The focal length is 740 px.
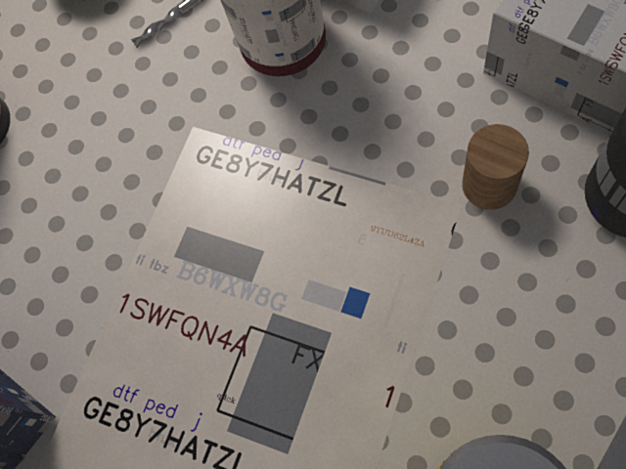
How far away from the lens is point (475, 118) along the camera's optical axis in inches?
21.14

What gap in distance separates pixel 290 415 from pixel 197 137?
21.9cm

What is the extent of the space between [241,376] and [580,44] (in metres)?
0.306

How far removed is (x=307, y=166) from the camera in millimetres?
541

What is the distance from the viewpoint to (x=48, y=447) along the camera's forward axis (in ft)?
1.632

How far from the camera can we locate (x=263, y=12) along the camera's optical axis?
0.493 metres

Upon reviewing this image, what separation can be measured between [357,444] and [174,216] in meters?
0.207

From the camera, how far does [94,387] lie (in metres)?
0.507

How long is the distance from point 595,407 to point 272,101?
31.2 centimetres

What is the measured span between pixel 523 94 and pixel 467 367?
205 millimetres

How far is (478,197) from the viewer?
0.499 meters

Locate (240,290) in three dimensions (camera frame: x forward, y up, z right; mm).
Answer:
(516, -39, -51)

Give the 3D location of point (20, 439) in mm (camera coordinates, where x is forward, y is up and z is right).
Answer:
(478, -131, -187)

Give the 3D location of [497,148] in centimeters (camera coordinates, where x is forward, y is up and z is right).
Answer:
(46.9, 5.5, 11.7)

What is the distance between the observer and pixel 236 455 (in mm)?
480

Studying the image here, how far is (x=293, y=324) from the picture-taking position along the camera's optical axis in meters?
0.504

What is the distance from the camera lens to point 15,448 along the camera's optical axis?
0.480m
